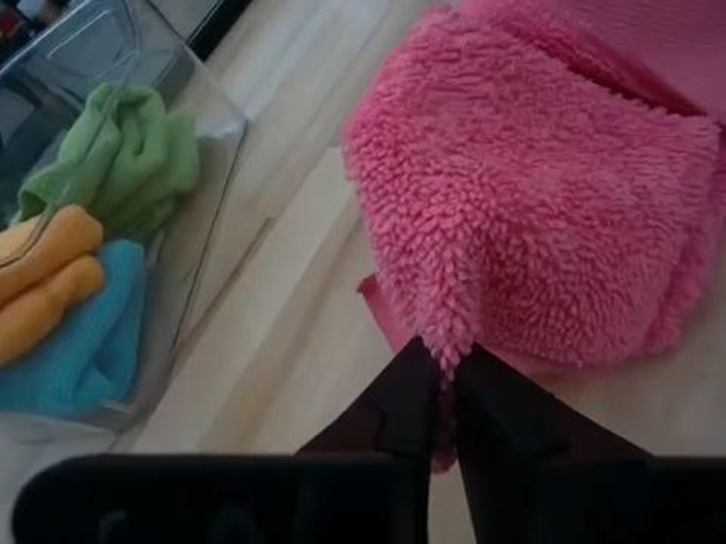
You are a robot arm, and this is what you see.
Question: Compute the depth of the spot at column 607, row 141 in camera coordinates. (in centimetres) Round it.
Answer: Roughly 12 centimetres

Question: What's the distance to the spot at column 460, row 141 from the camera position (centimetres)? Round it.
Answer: Roughly 11 centimetres

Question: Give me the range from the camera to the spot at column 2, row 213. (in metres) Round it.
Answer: Roughly 0.35 metres

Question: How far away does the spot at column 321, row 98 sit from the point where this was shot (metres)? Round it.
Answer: Roughly 0.32 metres

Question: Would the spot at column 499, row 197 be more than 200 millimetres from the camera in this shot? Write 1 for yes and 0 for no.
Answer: 0

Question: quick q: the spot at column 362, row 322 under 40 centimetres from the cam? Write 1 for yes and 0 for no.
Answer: 1

